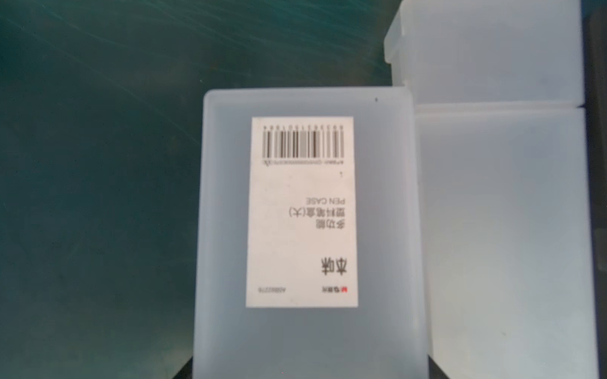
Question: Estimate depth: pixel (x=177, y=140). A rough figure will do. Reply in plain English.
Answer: It's about 11 cm away.

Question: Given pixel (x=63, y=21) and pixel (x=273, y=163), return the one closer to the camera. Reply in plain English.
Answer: Pretty sure it's pixel (x=273, y=163).

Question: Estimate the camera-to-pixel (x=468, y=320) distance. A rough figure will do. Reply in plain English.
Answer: It's roughly 9 cm from the lens.

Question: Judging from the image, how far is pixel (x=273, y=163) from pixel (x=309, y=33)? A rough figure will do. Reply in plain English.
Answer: roughly 7 cm

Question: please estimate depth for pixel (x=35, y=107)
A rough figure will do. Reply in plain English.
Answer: That's 11 cm.

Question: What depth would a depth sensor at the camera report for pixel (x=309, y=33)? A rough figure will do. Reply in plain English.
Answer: About 11 cm from the camera.

